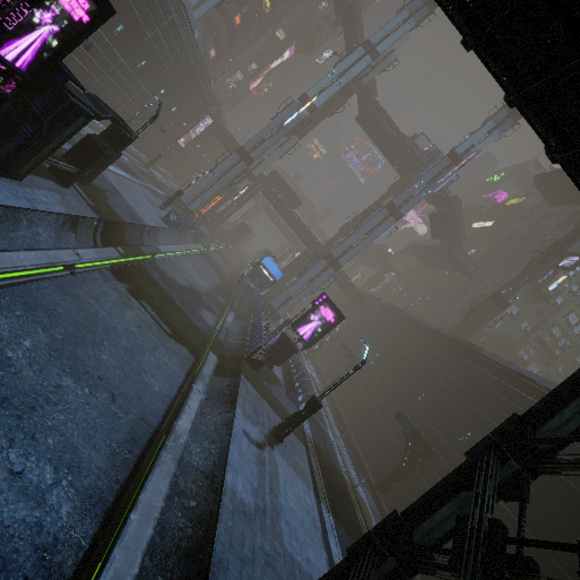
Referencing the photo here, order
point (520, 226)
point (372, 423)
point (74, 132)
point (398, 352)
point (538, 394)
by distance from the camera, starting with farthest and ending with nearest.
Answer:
point (520, 226), point (398, 352), point (372, 423), point (538, 394), point (74, 132)

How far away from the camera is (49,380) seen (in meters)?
8.68

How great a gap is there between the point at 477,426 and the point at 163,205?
29669 millimetres

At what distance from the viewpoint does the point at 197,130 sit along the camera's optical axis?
2137 inches

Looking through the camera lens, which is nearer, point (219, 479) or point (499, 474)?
point (499, 474)

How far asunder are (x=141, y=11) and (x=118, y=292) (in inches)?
1003

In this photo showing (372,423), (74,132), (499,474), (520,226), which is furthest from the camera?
(520,226)

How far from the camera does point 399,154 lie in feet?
175

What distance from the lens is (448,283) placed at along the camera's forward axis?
234 ft

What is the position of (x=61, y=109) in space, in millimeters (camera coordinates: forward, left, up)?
(10108, 6867, 5433)

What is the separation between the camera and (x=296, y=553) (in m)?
11.2

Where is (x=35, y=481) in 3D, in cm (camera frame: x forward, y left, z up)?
(682, 479, -357)

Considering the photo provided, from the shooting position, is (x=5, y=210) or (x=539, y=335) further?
(x=539, y=335)

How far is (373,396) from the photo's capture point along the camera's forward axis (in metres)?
37.7

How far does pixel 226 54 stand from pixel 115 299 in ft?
209

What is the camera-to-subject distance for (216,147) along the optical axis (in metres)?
70.2

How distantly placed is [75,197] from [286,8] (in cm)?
7263

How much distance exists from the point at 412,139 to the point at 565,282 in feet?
98.4

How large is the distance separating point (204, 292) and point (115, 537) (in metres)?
22.5

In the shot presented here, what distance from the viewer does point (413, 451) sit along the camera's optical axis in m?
26.6

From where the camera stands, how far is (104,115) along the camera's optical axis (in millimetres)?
12456

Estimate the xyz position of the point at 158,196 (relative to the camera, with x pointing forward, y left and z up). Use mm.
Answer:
(35058, 13244, 9478)

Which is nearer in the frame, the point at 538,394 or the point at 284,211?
the point at 538,394
